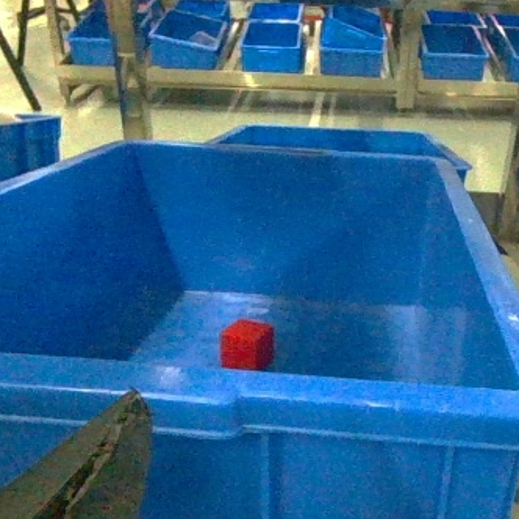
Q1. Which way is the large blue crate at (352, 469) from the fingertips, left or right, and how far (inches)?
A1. left: 0.4 inches

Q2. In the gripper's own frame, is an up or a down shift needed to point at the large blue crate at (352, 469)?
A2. down

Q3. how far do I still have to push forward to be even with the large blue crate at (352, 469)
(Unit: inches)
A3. 3.3 inches

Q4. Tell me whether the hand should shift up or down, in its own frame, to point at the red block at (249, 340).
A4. down

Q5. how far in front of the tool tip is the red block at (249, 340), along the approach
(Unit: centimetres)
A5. 36.2 centimetres

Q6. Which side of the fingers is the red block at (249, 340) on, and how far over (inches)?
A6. left: 4.0 inches

